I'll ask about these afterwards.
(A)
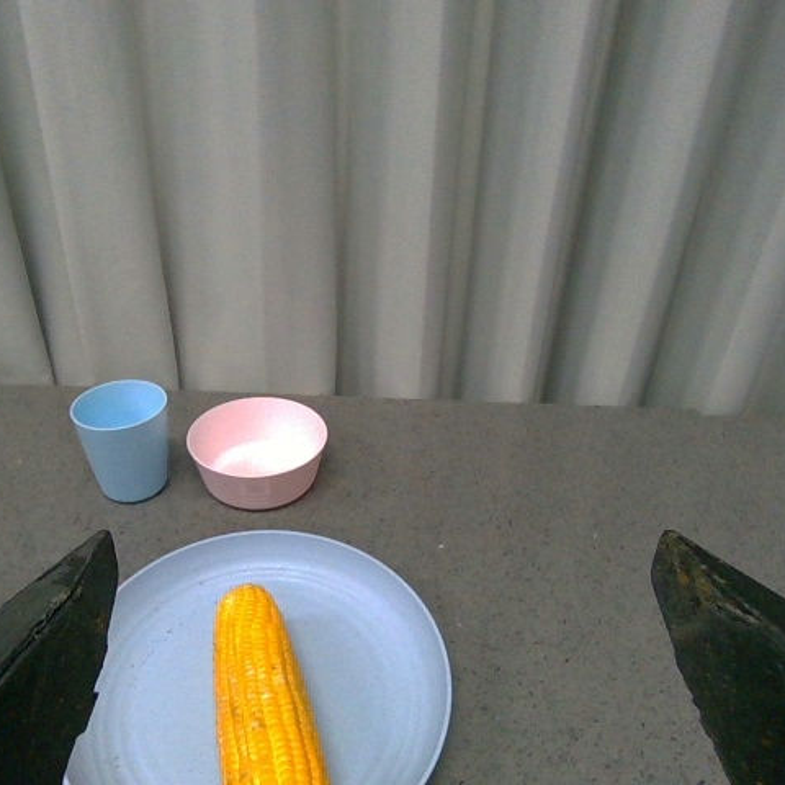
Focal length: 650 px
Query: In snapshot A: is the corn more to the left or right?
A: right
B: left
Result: B
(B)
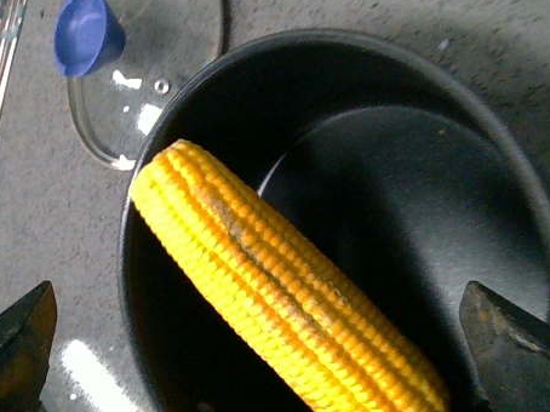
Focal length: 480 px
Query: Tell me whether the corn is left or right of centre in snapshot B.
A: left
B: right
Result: B
